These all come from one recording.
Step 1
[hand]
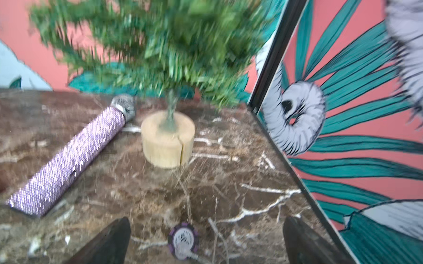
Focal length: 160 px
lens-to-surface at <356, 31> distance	12 in
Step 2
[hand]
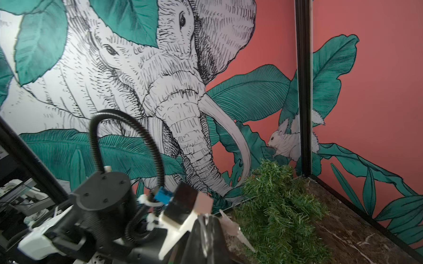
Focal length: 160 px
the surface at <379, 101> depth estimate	18 in
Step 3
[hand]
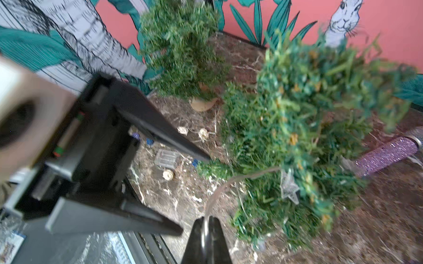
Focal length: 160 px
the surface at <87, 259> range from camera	18 in
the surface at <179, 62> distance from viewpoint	15 in
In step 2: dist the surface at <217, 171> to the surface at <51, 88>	25 in
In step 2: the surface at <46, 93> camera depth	18 in
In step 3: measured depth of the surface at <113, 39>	22 in
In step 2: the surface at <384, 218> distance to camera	22 in
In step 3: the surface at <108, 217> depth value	4 in
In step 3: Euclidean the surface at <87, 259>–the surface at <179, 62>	24 in
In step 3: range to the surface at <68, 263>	18 in
